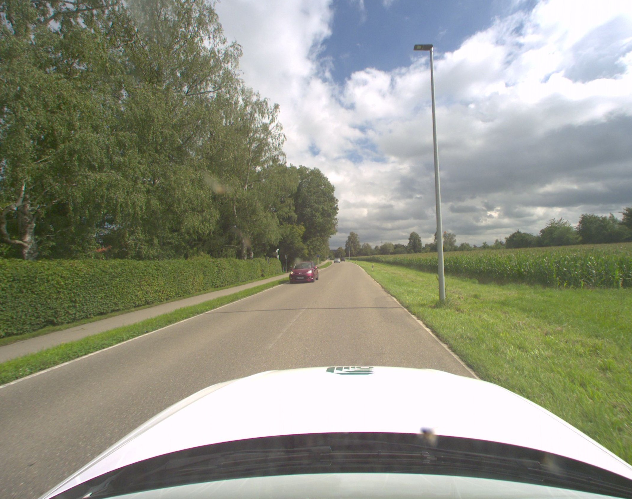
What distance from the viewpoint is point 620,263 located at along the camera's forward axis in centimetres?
1239

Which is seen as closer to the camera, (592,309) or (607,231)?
(592,309)

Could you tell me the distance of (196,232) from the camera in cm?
2051

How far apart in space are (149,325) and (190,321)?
0.93m

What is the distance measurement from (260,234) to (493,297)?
100ft

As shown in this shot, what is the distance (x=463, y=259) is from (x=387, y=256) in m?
47.3

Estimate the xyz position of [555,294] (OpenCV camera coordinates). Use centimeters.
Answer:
(901, 166, 991)

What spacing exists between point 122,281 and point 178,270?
4278 millimetres

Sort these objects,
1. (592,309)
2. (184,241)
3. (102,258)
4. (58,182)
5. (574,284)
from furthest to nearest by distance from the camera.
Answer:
1. (184,241)
2. (102,258)
3. (574,284)
4. (58,182)
5. (592,309)

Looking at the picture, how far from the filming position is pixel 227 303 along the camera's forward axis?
455 inches

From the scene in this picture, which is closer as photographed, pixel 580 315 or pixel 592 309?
pixel 580 315

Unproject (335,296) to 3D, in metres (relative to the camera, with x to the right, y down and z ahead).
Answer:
(0.86, 1.90, 11.75)

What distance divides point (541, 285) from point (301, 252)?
3981 cm

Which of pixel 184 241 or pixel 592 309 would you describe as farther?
pixel 184 241

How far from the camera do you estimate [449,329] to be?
552cm

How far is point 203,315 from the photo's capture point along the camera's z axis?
9.16m

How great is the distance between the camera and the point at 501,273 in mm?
16309

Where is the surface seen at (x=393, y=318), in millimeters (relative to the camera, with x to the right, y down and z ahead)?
(1957, 1705, 7018)

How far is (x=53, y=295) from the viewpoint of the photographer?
1101 centimetres

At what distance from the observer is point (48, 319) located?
35.7 feet

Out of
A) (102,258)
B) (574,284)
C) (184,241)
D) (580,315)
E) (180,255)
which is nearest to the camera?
(580,315)

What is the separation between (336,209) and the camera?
63669mm

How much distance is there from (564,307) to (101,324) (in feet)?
50.4
